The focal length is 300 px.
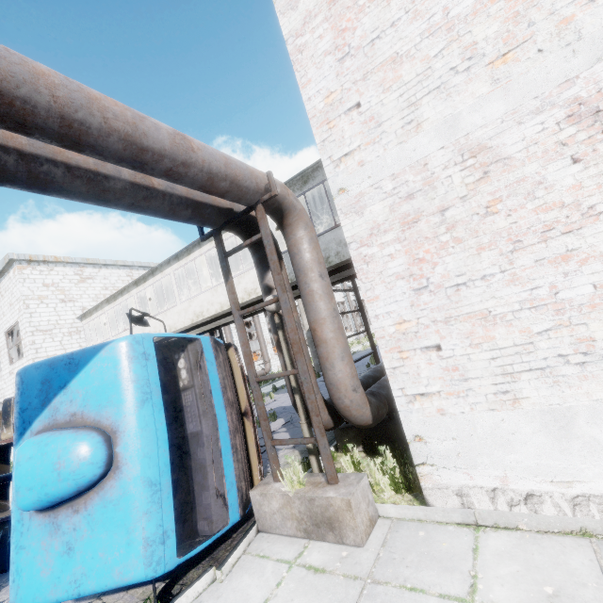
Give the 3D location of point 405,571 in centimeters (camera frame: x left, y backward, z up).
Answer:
(-109, -315, -282)

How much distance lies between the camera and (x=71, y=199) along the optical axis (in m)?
3.41

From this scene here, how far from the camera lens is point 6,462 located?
6.65 m

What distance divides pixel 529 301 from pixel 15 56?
16.6 ft

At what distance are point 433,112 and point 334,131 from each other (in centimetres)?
137

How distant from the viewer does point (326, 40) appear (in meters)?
4.46

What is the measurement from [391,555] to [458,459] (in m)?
1.35

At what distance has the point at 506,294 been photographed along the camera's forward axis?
134 inches

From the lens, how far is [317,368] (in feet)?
72.0

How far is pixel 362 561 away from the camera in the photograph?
11.3 ft

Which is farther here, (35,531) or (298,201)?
(298,201)

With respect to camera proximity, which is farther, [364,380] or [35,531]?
[364,380]

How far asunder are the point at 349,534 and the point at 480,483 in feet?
5.61

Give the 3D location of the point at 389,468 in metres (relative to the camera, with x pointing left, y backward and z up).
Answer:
(-1.33, -4.57, -2.53)

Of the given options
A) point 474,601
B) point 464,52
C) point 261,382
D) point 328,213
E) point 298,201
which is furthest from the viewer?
point 261,382

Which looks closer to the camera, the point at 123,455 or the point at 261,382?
the point at 123,455

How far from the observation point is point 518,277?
334 cm

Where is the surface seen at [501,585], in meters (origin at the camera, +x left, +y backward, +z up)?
(-1.81, -2.72, -2.57)

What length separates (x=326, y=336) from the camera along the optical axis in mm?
5051

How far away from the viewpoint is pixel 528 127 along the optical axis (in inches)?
127

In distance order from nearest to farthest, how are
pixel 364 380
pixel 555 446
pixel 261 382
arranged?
pixel 555 446 → pixel 364 380 → pixel 261 382

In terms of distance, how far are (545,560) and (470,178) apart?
13.0 feet

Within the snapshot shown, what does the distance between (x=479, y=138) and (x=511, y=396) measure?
298 cm
